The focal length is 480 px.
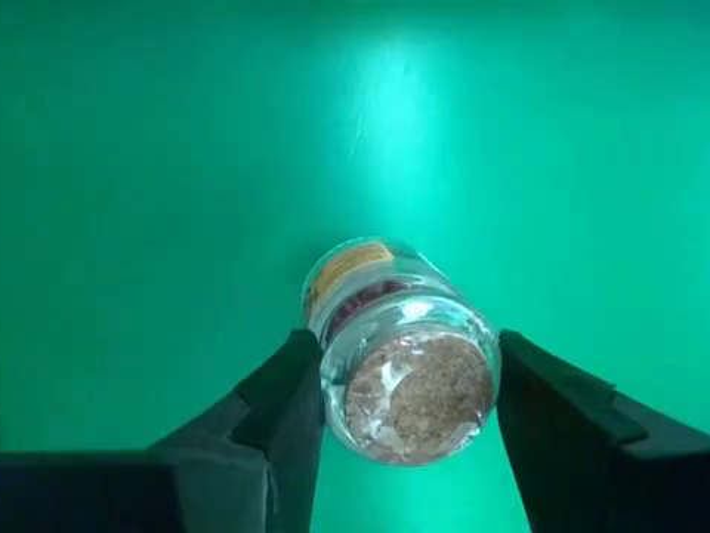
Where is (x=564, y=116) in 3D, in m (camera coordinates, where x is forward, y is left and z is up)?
(0.178, -0.078, 0.056)

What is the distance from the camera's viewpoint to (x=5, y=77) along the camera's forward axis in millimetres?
152

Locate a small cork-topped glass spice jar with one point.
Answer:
[394,348]

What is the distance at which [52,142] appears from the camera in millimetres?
157

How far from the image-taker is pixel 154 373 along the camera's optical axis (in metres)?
0.17

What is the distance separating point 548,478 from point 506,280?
118 mm

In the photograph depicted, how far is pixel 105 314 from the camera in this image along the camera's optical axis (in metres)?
0.17

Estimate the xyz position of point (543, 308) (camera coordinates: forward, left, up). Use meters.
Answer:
(0.191, -0.076, -0.017)

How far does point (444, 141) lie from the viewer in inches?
6.83

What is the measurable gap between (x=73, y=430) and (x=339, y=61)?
0.16m

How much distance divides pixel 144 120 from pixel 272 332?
85mm

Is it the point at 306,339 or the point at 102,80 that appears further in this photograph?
the point at 102,80

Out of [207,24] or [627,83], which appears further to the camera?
[627,83]

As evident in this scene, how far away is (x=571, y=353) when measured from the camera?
0.20m

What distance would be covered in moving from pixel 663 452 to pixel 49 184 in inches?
7.05

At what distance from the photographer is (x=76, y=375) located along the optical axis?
0.563 feet

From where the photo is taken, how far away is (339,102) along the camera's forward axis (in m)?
0.17

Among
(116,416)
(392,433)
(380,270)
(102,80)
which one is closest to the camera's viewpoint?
(392,433)
